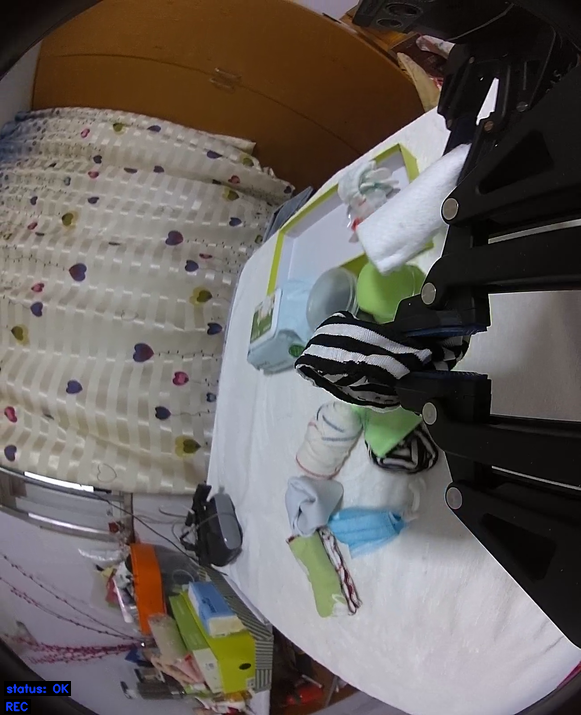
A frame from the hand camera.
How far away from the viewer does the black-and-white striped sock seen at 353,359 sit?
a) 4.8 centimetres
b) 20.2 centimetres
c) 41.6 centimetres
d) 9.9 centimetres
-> d)
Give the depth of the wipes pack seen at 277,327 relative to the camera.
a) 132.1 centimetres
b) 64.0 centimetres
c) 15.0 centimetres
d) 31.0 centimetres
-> d)
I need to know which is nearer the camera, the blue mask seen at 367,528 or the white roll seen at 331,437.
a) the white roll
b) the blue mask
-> b)
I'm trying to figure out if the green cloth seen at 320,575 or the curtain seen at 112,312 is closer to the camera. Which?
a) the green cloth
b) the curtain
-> a)
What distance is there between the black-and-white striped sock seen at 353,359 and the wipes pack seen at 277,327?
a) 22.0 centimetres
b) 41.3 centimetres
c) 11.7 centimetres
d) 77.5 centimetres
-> a)
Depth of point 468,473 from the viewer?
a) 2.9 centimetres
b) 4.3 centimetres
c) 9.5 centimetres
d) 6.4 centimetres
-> d)
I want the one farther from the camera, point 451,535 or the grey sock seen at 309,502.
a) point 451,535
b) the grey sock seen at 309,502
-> b)
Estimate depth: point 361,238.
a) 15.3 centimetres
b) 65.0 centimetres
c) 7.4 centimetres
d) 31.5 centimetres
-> a)
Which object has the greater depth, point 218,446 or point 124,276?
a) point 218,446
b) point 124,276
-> b)
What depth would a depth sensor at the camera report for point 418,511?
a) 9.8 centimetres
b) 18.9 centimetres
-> b)
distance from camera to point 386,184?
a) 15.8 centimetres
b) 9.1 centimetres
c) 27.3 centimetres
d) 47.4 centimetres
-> c)
